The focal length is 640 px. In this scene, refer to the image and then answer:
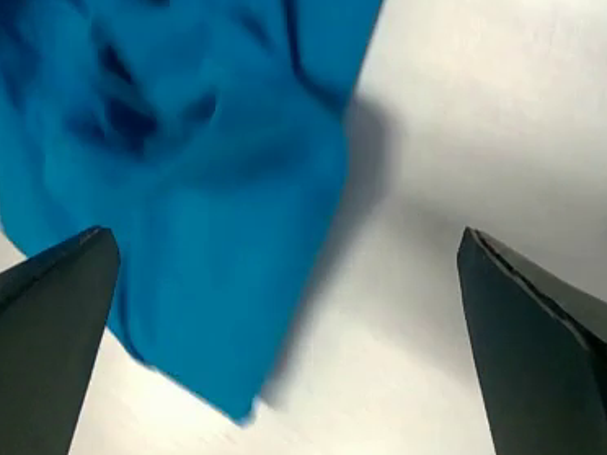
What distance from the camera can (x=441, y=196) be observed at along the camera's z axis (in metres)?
0.231

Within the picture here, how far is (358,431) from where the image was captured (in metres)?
0.294

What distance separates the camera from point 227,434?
0.350 m

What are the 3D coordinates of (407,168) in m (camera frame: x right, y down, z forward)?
(0.038, -0.022, 0.235)

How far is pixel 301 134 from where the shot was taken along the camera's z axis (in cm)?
23.0

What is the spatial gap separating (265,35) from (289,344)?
14.3cm

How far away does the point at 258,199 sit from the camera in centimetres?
24.9

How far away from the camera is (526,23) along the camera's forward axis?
194 mm

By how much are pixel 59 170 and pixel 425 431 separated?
8.00 inches

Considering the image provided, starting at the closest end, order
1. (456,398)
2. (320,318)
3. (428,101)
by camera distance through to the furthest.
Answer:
(428,101)
(456,398)
(320,318)

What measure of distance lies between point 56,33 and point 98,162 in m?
0.061

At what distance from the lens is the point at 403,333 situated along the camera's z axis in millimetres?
261

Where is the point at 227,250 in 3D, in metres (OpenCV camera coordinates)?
(-0.031, 0.009, 0.264)

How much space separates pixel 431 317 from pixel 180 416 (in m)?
0.184

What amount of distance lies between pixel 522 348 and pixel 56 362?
82 mm

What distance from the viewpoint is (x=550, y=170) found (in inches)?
8.07

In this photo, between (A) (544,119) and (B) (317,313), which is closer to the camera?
(A) (544,119)

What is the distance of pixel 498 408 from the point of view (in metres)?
0.123

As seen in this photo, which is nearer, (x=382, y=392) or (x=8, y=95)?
(x=382, y=392)

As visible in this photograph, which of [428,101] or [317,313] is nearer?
[428,101]

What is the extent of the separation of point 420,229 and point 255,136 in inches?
2.78

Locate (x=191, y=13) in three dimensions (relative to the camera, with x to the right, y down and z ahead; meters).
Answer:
(-0.044, -0.085, 0.247)

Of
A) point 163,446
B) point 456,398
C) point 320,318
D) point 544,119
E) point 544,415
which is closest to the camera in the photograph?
point 544,415
